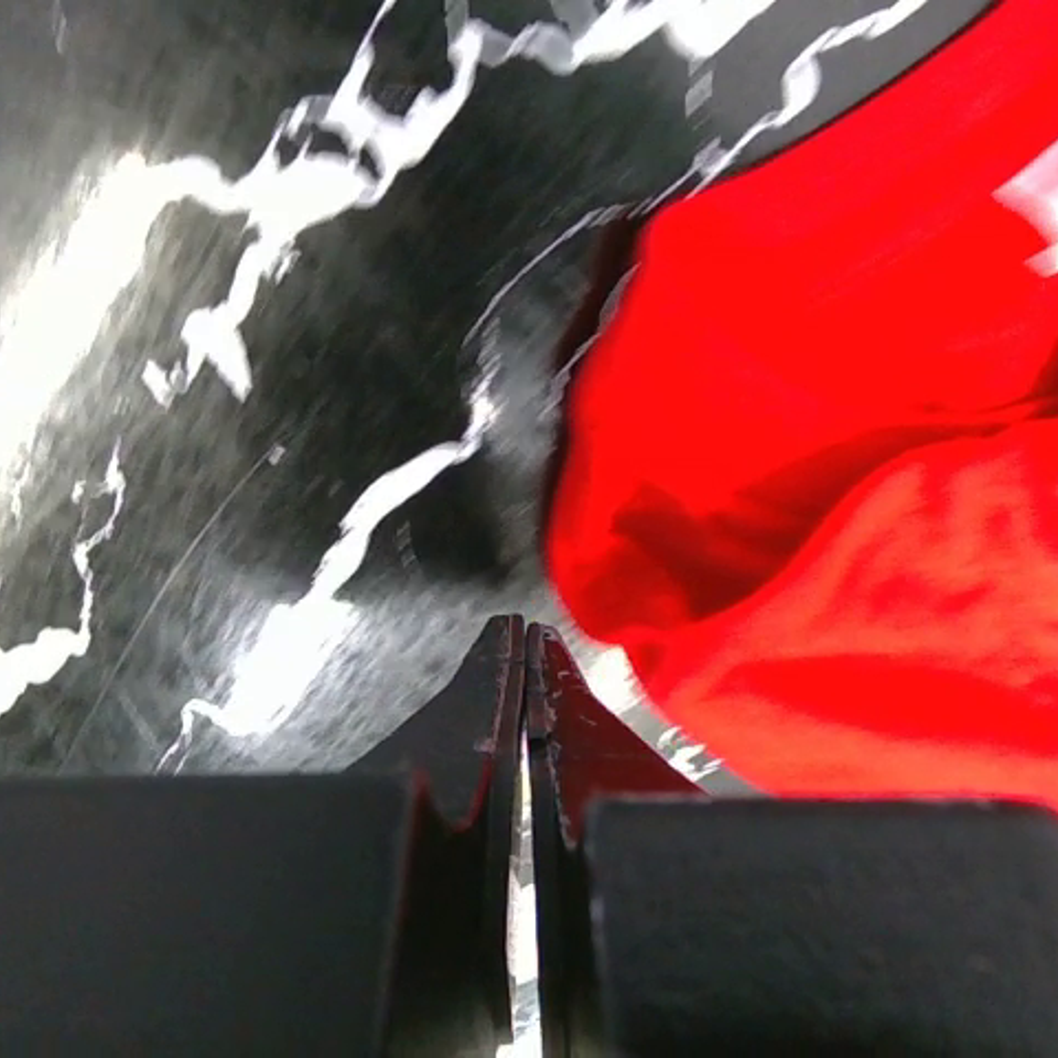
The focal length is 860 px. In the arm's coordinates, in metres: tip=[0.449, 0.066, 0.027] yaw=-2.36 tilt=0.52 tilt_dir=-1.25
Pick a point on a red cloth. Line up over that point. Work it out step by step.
Red cloth: pixel (895, 516)
Going straight down, the gripper lands at: (509, 608)
Error right in the picture ≈ 0.069 m
Error up in the picture ≈ 0.019 m
Picture right, in the arm's axes = (cos(yaw), sin(yaw)) = (cos(-2.36), sin(-2.36)) = (-0.710, -0.704)
Picture up, in the arm's axes = (-sin(yaw), cos(yaw)) = (0.704, -0.710)
Move = error right · picture right + error up · picture up = 0.069 · (-0.710, -0.704) + 0.019 · (0.704, -0.710) = (-0.036, -0.062) m
Goal = tip + move = (0.449, 0.066) + (-0.036, -0.062) = (0.413, 0.004) m
Length of the move = √((-0.036)² + (-0.062)²) = 0.072 m
Already lined up (within 0.02 m)? 0.072 ≥ 0.02, so no
